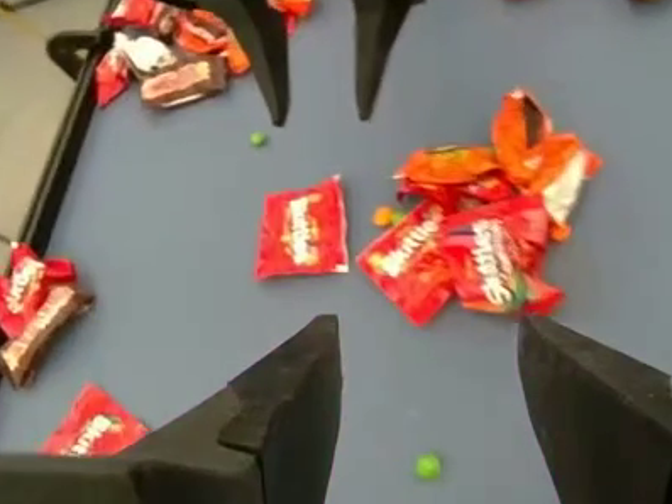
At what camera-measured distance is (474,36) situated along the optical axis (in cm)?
46.6

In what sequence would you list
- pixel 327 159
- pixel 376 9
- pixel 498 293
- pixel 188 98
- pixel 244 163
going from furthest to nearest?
pixel 188 98 → pixel 244 163 → pixel 327 159 → pixel 498 293 → pixel 376 9

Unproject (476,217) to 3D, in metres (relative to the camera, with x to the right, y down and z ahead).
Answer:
(0.094, -0.023, 0.359)

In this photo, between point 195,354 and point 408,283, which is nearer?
point 408,283

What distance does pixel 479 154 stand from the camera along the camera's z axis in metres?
0.378

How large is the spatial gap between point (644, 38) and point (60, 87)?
8.373ft

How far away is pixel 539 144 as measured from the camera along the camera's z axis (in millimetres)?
381

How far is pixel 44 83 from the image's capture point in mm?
2508

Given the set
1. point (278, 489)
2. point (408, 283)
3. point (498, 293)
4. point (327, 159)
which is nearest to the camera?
point (278, 489)

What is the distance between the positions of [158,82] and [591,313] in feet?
1.525

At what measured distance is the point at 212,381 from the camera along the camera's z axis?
40.7 centimetres

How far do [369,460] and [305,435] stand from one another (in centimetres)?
27.8

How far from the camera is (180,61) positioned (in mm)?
572

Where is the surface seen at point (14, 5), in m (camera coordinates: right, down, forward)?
(-1.684, -1.296, 3.005)

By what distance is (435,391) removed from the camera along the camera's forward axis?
339mm

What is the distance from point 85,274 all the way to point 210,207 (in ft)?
0.434

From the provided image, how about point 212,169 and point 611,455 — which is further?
point 212,169

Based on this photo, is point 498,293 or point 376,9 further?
point 498,293

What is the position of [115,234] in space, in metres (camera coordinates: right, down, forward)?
(-0.202, -0.016, 0.522)

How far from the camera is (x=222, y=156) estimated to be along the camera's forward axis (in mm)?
516

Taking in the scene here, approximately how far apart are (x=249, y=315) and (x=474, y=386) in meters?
0.179

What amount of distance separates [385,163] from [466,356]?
0.570ft

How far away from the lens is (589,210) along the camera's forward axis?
35.5 cm
